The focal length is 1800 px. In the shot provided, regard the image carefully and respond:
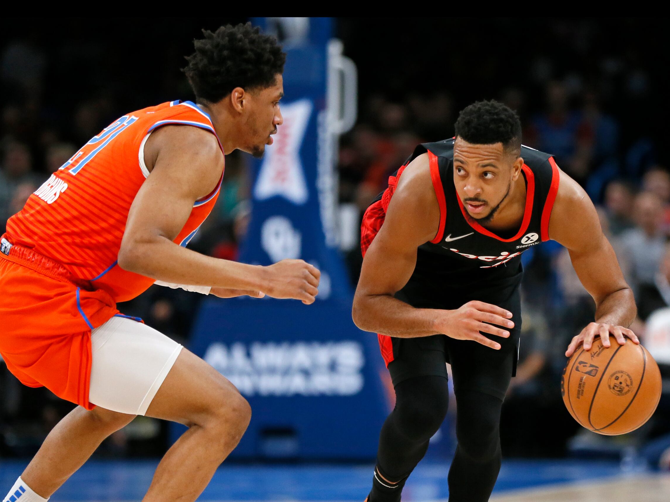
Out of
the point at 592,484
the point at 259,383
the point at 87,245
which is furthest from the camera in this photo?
the point at 259,383

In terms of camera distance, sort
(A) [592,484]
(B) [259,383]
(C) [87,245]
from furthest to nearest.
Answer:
(B) [259,383] → (A) [592,484] → (C) [87,245]

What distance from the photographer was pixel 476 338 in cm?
604

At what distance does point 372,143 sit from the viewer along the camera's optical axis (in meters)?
21.1

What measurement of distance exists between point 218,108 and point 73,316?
3.33ft

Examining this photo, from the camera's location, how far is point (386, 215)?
6.95 metres

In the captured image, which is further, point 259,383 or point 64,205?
point 259,383

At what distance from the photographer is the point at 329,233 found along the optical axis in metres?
14.9

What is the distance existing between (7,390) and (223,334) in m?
2.16

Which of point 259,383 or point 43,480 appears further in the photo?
point 259,383

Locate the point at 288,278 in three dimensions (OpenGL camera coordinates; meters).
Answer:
(-0.15, -0.09, -5.96)

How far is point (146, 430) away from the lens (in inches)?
637

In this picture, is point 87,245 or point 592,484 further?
point 592,484

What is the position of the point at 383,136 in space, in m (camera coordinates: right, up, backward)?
(0.58, 1.38, -21.63)

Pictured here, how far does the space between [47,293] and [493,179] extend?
168 centimetres

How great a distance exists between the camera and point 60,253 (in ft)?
20.6

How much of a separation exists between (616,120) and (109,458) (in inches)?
382

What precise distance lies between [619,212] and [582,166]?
8.67 feet

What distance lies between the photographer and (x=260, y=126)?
671 centimetres

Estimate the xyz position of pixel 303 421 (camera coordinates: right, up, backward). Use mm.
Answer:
(-255, -1403, -14796)

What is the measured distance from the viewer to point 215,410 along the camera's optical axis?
243 inches

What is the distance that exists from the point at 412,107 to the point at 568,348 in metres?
17.3

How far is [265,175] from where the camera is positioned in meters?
15.2
